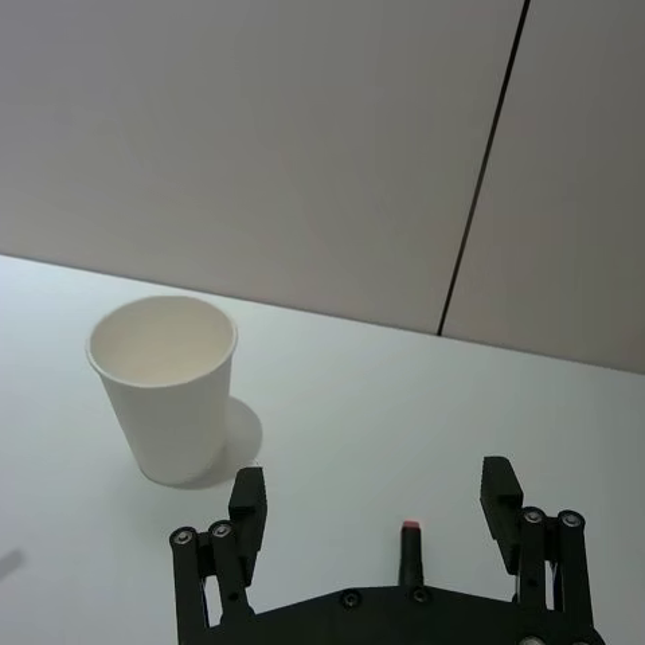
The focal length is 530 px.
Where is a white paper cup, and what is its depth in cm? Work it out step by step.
Pixel: (159, 352)
Endpoints: (142, 300), (216, 458)
Size in pixels = √((216 - 142)² + (458 - 300)²) = 174 px
True size ≈ 12.6 cm
Depth = focal length × true size / size in pixels = 530 × 12.6 / 174 = 38.4 cm
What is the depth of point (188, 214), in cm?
49.7
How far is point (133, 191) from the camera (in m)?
0.490
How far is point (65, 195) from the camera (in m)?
0.502
